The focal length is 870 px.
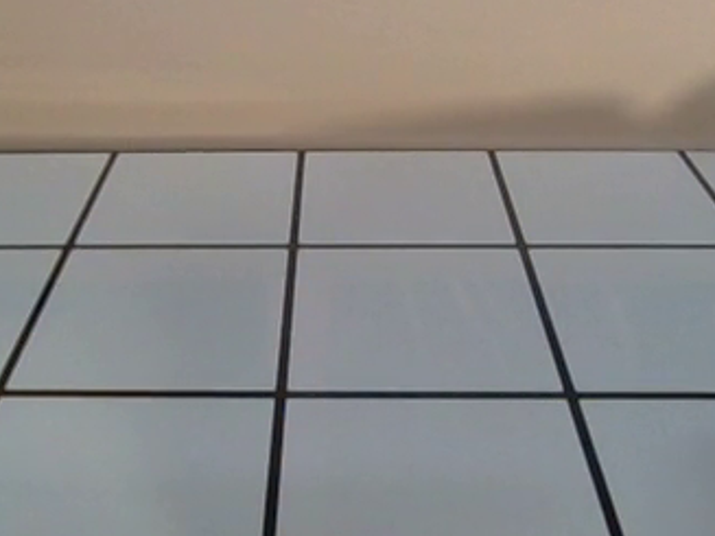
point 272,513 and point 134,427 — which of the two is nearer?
point 272,513

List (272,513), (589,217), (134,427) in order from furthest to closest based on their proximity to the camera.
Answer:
(589,217) → (134,427) → (272,513)

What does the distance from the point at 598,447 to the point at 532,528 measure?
0.043 m

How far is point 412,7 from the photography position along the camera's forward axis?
0.460m

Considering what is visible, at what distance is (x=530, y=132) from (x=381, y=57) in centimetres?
9.3

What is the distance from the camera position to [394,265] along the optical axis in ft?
1.209

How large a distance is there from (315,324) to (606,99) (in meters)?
0.243

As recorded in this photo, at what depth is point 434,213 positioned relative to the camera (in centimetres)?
40.7

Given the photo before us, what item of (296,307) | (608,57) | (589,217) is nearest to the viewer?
(296,307)

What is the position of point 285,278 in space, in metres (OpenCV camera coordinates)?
(-0.030, 0.005, 0.358)

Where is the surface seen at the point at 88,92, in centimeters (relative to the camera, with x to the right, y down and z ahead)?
(-14.9, -9.6, 47.9)

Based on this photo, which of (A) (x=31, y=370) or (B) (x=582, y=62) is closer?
(A) (x=31, y=370)

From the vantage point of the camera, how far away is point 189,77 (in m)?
0.476

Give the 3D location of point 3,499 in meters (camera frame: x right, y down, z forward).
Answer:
(-0.107, 0.070, 0.252)

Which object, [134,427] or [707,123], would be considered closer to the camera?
[134,427]

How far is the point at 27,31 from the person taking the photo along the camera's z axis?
1.524 feet

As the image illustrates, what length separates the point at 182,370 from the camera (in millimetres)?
306

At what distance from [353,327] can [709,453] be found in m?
0.132

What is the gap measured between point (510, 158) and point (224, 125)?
0.158 metres

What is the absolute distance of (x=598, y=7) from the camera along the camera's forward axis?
0.462m

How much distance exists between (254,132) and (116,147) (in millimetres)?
76

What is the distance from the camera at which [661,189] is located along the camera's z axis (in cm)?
43.0

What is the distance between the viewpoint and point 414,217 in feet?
1.326
